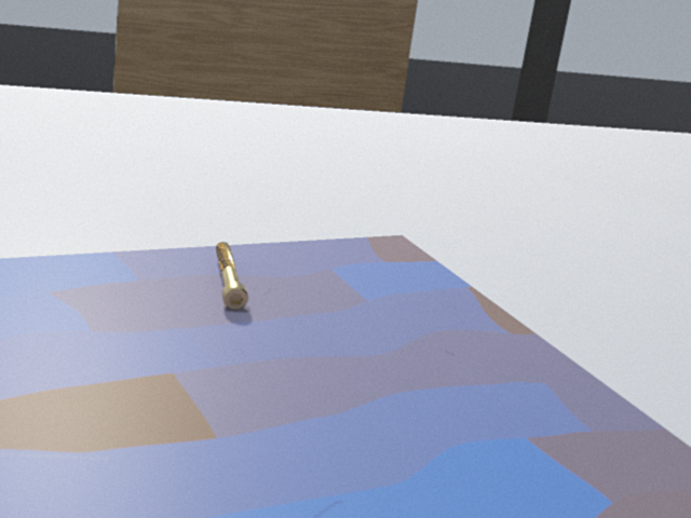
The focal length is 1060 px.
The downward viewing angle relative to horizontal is 21°.
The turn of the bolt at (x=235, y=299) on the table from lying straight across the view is 78°.
